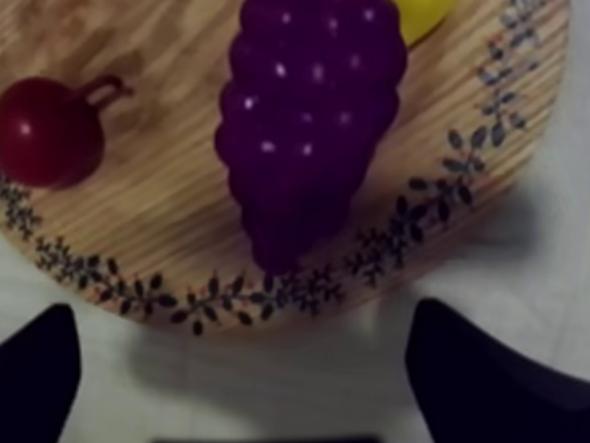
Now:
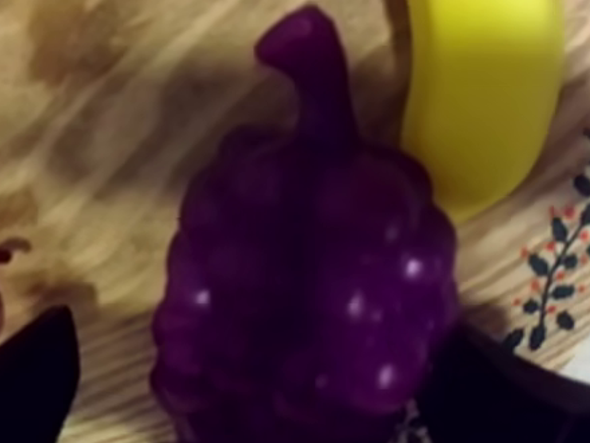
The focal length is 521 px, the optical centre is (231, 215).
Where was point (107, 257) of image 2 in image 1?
[188, 93]
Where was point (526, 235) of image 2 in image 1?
[472, 56]
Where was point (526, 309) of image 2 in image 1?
[484, 112]
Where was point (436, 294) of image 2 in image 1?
[384, 29]
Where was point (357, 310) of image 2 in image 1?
[335, 25]
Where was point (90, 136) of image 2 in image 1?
[183, 12]
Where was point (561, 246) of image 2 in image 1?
[500, 63]
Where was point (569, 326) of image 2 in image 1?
[521, 126]
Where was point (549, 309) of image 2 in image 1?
[502, 112]
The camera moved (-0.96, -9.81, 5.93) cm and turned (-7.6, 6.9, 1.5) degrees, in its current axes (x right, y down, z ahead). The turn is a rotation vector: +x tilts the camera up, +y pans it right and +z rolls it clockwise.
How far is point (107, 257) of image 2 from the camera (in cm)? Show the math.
In image 1: (188, 93)
Lens distortion: small
Corrected for the turn = (188, 93) rotated by (7.6, -6.9, -1.5) degrees = (116, 16)
Disparity in y = 16 − 257 = -241 px
Pixels from centre = 16 − 215 = -199 px
Depth = (focal length × move down − pixels from centre × move ahead) ÷ disparity = (521 × (-9.81) − (-199) × 5.93) ÷ (-241) = (-5111.01 − (-1180.07)) ÷ (-241) = -3930.94 ÷ (-241) = 16.3 cm
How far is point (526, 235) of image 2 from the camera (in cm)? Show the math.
In image 1: (472, 56)
Lens distortion: too large to triangulate
Depth ≈ 12.9 cm
